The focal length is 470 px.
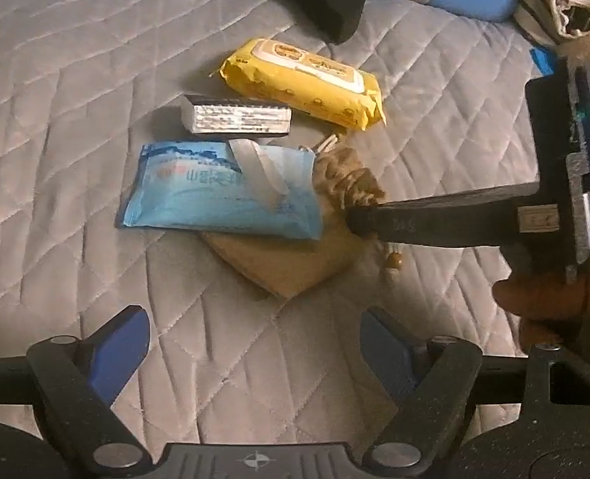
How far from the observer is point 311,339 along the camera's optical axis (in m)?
0.283

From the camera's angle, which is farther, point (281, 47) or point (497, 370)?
point (281, 47)

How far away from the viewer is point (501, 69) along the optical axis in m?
0.539

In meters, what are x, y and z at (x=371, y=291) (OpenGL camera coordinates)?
(0.051, -0.035, -0.313)

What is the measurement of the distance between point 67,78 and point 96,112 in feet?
0.162

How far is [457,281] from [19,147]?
33.6 centimetres

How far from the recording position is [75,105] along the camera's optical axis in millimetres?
329

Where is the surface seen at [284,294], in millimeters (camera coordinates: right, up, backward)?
(-6, -33, -283)

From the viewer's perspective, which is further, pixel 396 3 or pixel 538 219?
pixel 396 3

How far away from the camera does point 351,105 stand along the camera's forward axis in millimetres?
358

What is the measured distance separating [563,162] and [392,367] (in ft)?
0.391

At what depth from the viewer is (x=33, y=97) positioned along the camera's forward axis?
31.8 cm

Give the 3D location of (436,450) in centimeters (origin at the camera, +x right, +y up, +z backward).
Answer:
(2.2, -3.2, -6.5)

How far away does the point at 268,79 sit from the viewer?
0.350 metres

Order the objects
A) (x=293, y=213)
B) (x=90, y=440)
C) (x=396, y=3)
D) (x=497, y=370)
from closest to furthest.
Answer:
(x=90, y=440) < (x=497, y=370) < (x=293, y=213) < (x=396, y=3)

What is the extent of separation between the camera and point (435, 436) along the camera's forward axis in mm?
68

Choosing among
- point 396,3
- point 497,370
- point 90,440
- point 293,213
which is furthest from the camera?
point 396,3

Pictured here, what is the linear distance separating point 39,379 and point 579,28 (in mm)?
757

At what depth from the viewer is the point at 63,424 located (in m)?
0.066

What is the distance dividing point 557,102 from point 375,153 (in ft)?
0.754

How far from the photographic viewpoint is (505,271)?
1.161 feet

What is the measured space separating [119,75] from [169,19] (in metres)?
0.103

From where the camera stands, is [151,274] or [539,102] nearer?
[539,102]
